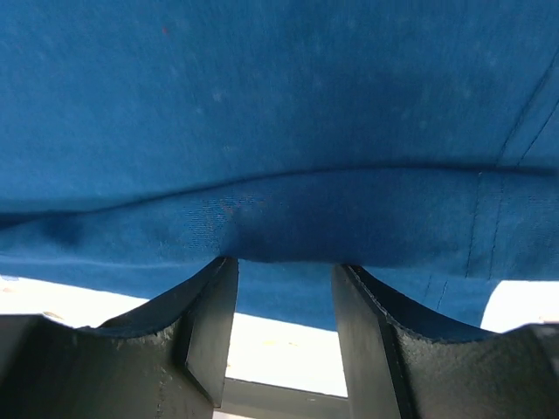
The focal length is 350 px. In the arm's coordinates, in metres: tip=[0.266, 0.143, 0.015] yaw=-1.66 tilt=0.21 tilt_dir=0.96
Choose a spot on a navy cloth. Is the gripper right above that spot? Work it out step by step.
Navy cloth: at (377, 135)
Where the gripper would land: (283, 256)
Gap right in the picture ≈ 0.030 m
Gap up in the picture ≈ 0.059 m
Picture right, in the arm's axes = (cos(yaw), sin(yaw)) = (cos(-1.66), sin(-1.66)) = (-0.089, -0.996)
Picture up, in the arm's axes = (-sin(yaw), cos(yaw)) = (0.996, -0.089)
Move = gap right × picture right + gap up × picture up = 0.030 × (-0.089, -0.996) + 0.059 × (0.996, -0.089) = (0.056, -0.035) m
Goal = tip + move = (0.266, 0.143) + (0.056, -0.035) = (0.322, 0.108) m
Distance to move = √(0.056² + (-0.035)²) = 0.066 m
Lined up (within 0.02 m)? 0.066 ≥ 0.02, so no
